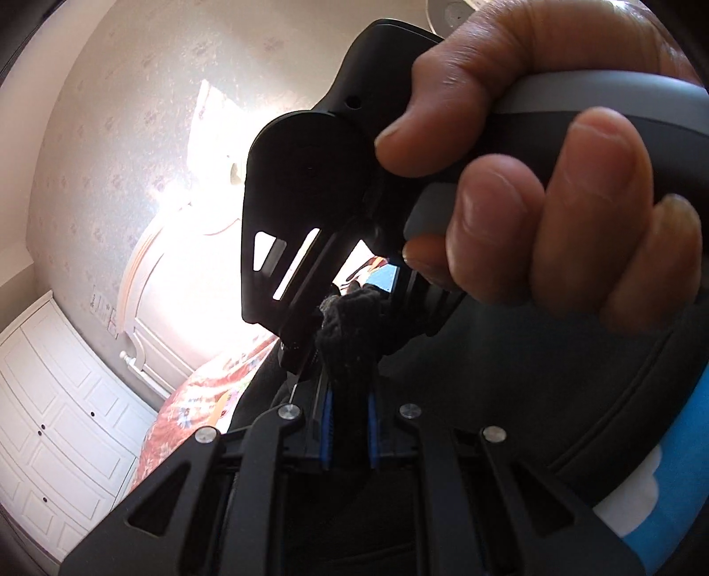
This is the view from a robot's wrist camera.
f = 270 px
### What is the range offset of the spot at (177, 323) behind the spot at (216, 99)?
39 cm

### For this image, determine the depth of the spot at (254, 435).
7 cm

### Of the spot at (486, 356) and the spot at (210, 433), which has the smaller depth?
the spot at (210, 433)

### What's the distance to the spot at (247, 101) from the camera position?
73 cm

